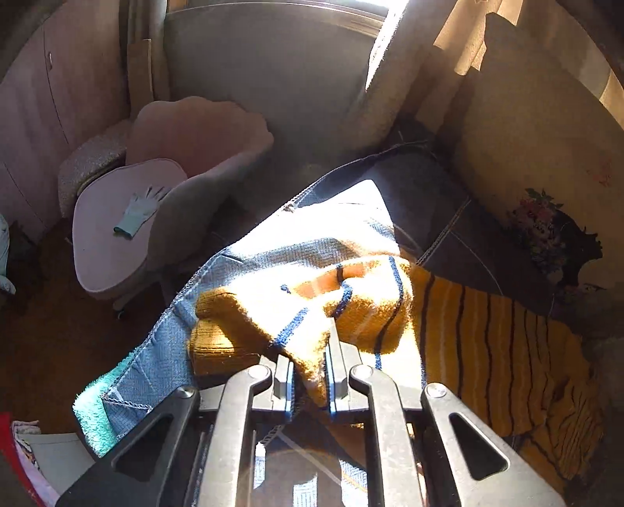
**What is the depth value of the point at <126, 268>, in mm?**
427 mm

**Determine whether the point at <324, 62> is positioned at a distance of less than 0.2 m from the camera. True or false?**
false

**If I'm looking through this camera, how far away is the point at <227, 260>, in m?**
0.160 m

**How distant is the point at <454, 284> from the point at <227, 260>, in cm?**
18.5 cm

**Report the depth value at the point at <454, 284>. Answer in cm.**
18.0 cm

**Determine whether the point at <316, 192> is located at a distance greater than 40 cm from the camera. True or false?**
false

